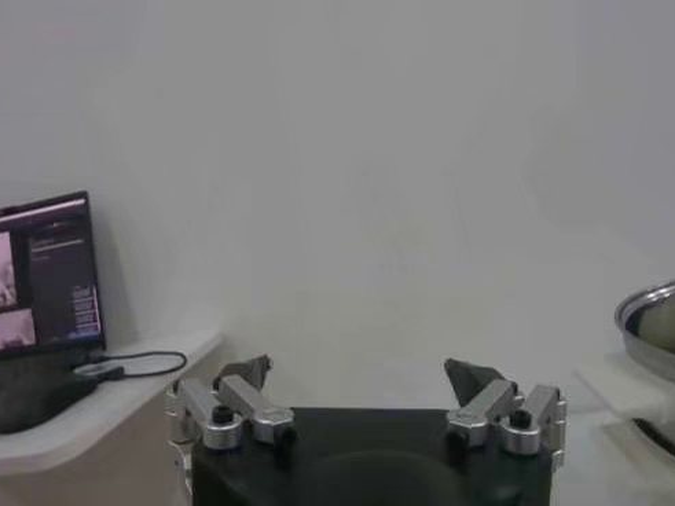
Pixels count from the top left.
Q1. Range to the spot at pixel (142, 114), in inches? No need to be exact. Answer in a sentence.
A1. Seen from the camera, the spot at pixel (142, 114) lies at a depth of 28 in.

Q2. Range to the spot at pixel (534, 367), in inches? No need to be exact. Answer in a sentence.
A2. Seen from the camera, the spot at pixel (534, 367) lies at a depth of 25 in.

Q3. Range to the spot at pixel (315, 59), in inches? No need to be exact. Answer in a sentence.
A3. Seen from the camera, the spot at pixel (315, 59) lies at a depth of 25 in.

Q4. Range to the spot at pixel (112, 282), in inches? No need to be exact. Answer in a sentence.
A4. Seen from the camera, the spot at pixel (112, 282) lies at a depth of 29 in.

